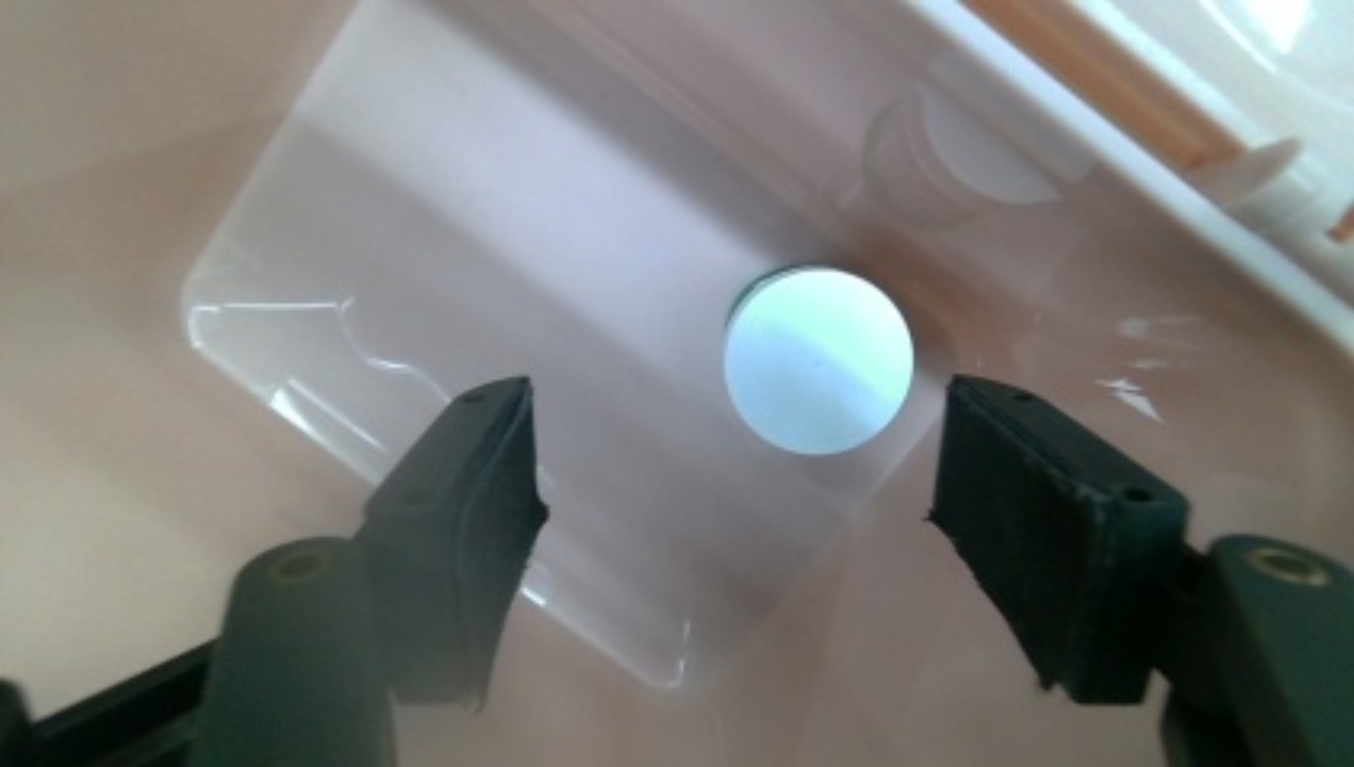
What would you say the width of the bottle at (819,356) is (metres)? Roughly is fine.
0.04 m
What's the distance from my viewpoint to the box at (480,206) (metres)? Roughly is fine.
0.20 m
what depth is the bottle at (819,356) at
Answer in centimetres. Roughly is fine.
15 cm
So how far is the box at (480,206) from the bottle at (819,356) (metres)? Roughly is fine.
0.11 m
